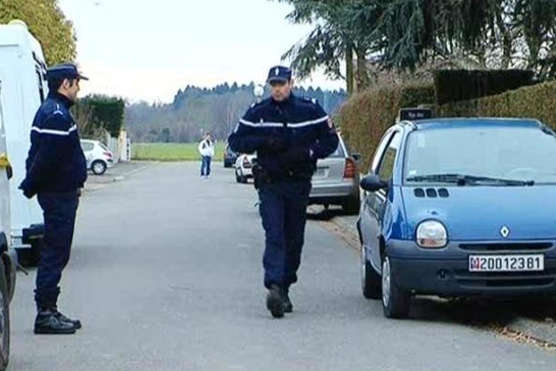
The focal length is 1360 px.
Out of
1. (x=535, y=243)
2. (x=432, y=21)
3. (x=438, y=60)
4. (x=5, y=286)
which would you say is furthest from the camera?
(x=438, y=60)

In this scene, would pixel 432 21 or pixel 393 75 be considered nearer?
pixel 432 21

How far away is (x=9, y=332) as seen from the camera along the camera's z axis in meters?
9.44

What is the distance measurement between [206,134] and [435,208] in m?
43.3

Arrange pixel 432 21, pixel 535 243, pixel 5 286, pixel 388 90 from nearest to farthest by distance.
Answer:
1. pixel 5 286
2. pixel 535 243
3. pixel 432 21
4. pixel 388 90

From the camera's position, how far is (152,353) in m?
9.56

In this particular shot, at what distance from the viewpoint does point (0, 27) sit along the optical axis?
15.9 metres

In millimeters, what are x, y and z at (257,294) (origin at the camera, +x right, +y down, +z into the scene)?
(-204, 1066, 13266)

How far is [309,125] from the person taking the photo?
458 inches

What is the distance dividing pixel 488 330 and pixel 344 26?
10536 mm

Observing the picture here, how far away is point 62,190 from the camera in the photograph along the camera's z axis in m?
10.4

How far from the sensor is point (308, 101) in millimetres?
11758

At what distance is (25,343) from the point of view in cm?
1001

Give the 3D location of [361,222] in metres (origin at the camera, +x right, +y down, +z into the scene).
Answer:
(0.83, 0.37, 13.51)

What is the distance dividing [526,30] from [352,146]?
1673cm

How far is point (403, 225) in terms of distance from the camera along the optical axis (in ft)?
35.7

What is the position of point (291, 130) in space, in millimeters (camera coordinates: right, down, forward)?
(113, -470, 11594)

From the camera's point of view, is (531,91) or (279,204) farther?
(531,91)

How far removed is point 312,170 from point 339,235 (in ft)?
33.7

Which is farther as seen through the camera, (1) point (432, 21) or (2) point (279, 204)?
(1) point (432, 21)

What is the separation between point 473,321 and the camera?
11.5m

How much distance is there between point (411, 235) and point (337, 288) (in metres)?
3.25

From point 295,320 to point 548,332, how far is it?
2137 millimetres
